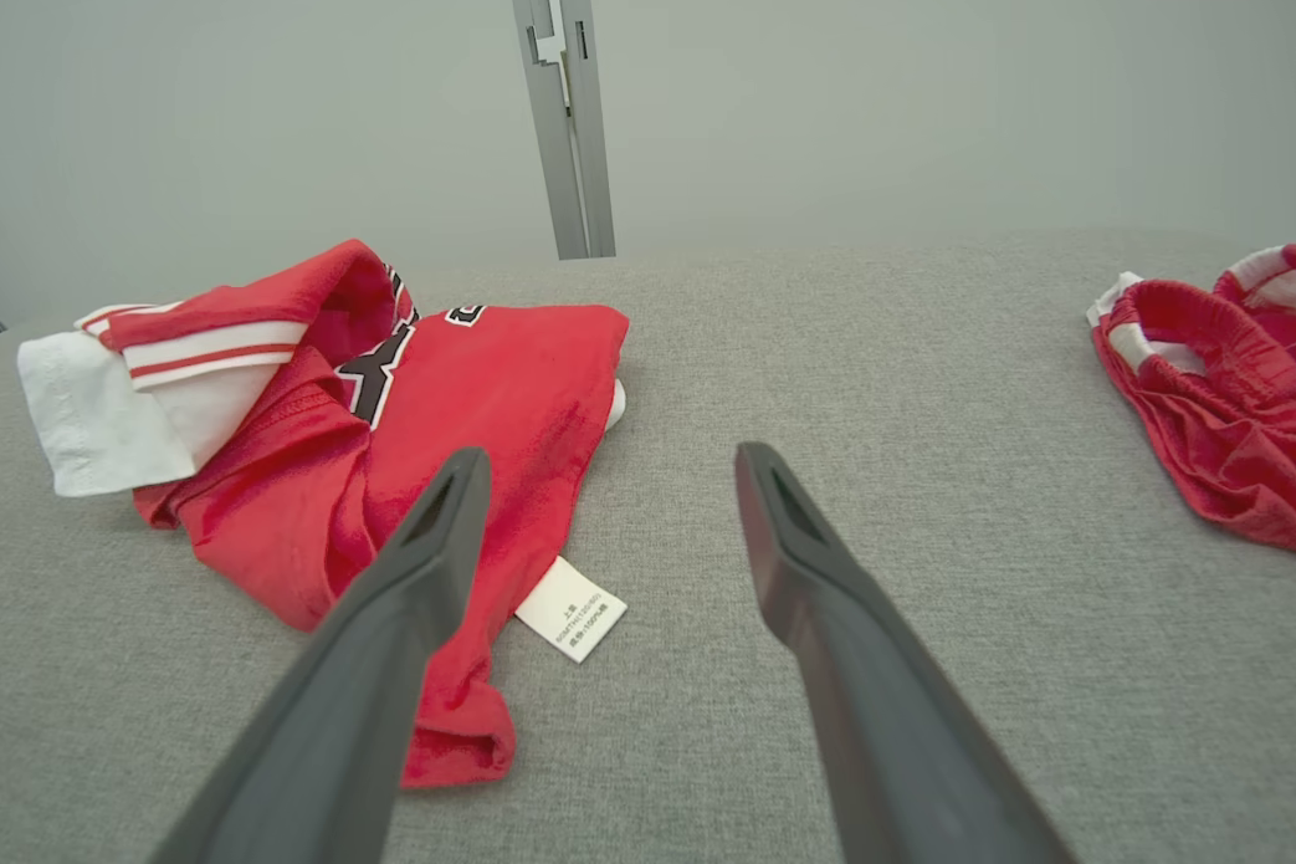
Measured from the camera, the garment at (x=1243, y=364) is 218 millimeters away.
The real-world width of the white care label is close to 30 millimeters.
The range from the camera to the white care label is 210 millimeters.
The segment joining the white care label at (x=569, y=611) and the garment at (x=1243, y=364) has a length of 264 millimeters.
